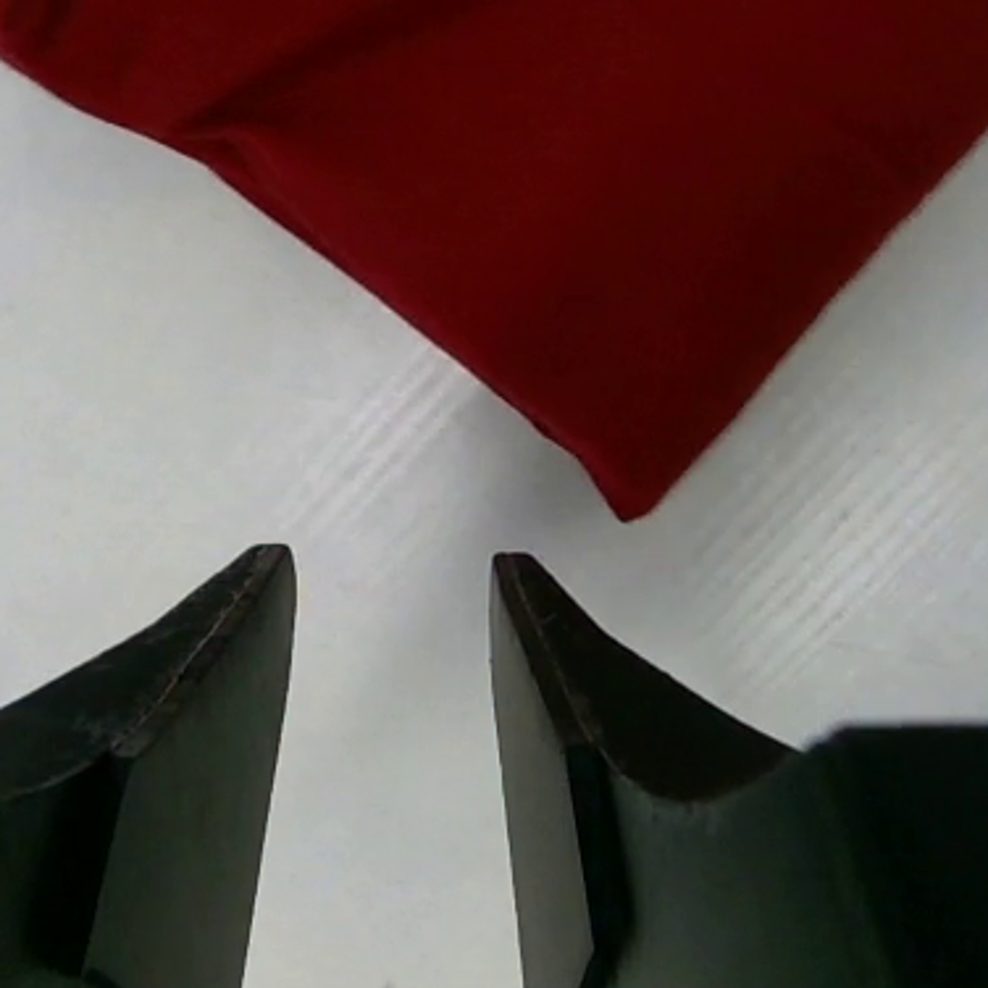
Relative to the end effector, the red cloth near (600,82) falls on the right.
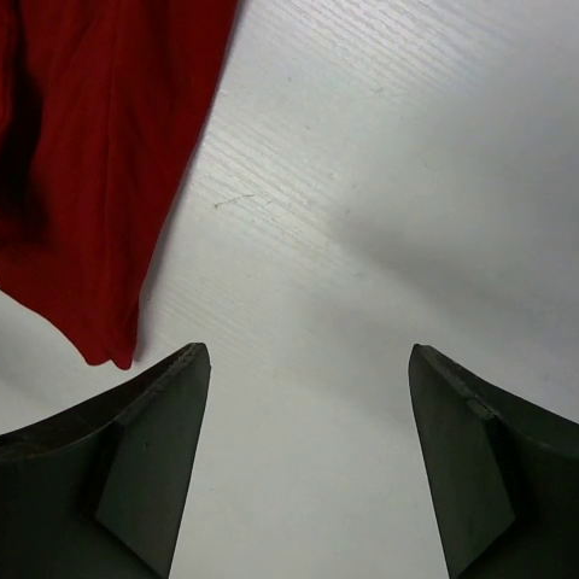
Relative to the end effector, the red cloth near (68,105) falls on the left.
